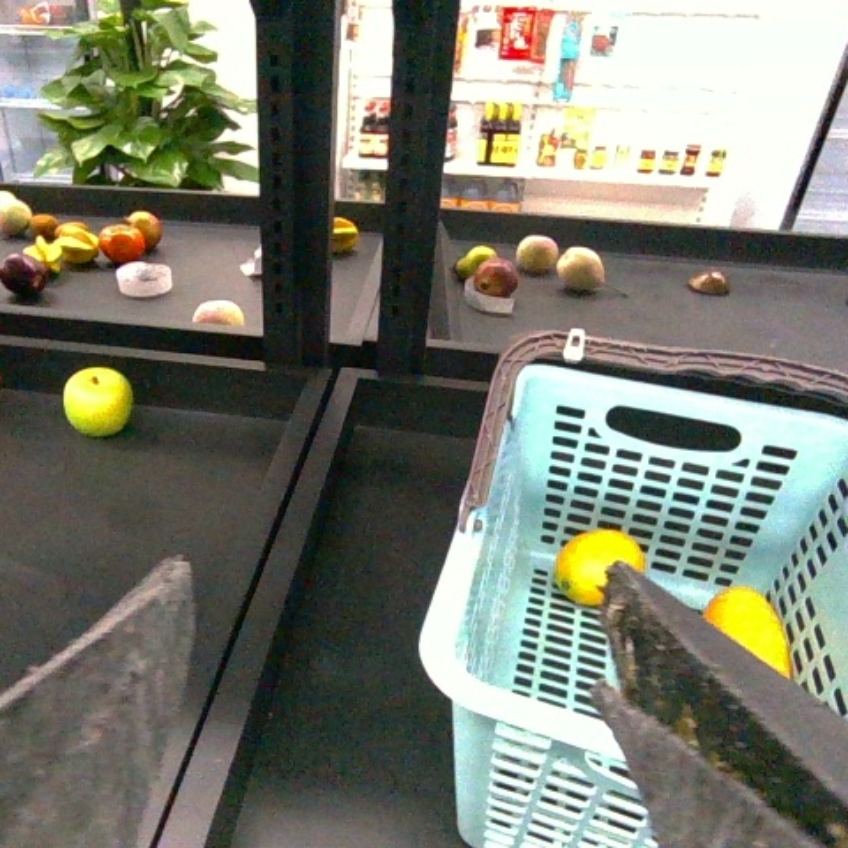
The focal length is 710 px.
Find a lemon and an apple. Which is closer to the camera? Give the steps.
Lemon: pixel (583, 560), depth ≈ 62.3 cm
Apple: pixel (98, 393), depth ≈ 86.1 cm
Comparison: 62.3 < 86.1
Closer: lemon
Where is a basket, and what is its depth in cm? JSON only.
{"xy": [760, 495], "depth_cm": 60.7}
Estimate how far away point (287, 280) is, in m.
0.851
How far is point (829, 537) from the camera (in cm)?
55.0
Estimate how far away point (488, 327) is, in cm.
117.8
